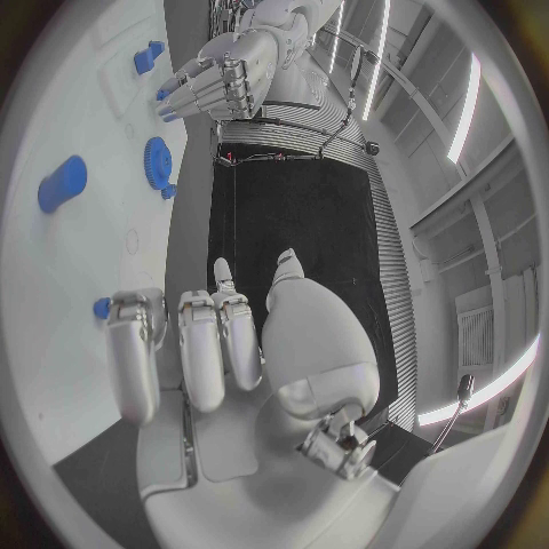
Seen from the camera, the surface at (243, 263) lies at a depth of 1.016m.
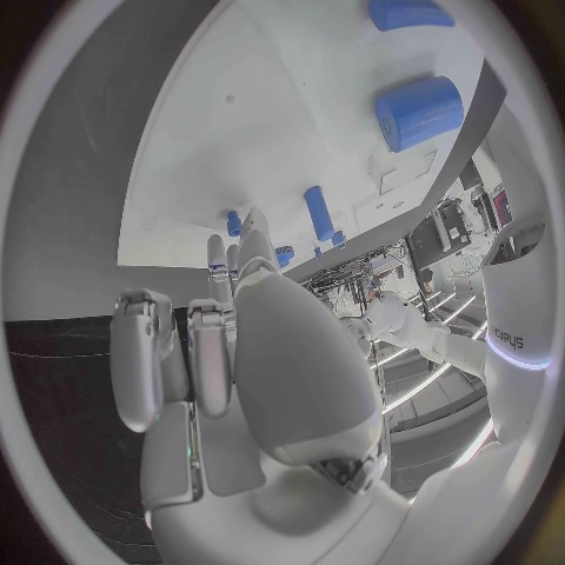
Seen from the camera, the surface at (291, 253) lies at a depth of 0.290m.
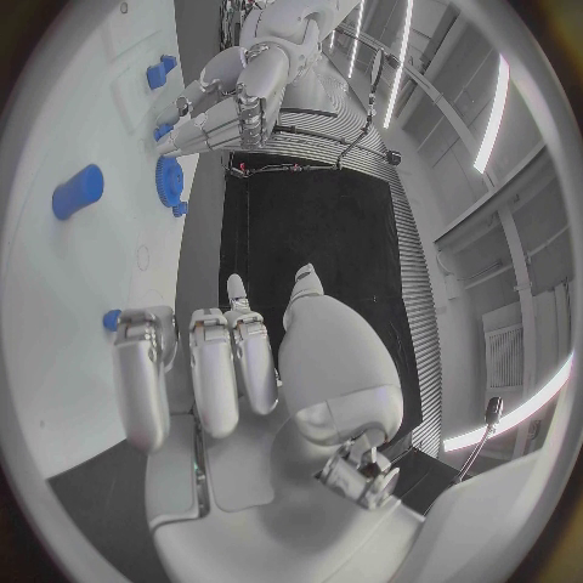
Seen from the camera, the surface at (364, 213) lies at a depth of 1.161m.
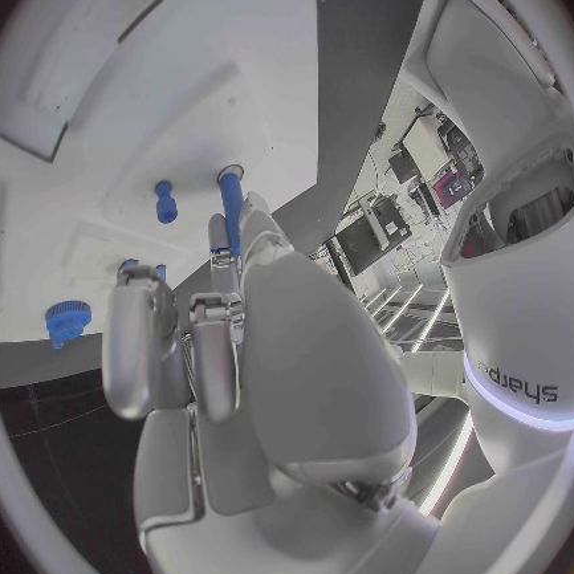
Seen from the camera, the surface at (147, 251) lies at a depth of 0.139m.
